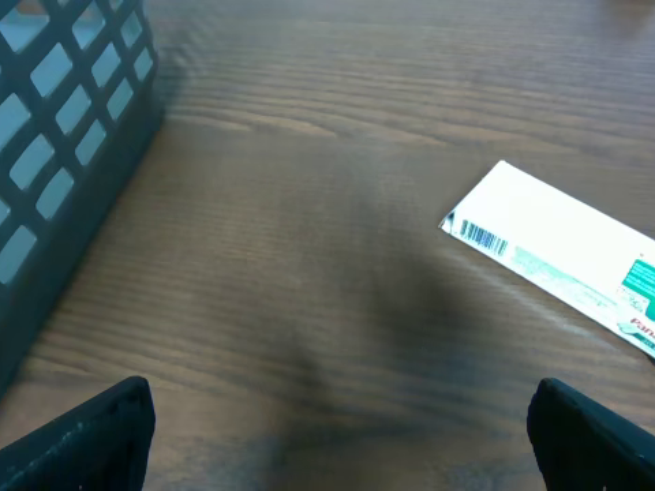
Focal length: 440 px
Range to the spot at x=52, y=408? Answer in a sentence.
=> I'd estimate 21 centimeters.
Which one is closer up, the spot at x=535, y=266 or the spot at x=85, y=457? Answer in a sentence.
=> That's the spot at x=85, y=457.
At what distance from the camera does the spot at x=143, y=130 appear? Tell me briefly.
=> Roughly 29 centimeters.
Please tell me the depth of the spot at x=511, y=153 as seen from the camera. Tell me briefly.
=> Looks like 28 centimeters.
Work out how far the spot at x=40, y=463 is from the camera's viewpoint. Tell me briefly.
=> Approximately 6 centimeters.
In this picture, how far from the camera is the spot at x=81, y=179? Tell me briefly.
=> Looks like 23 centimeters.
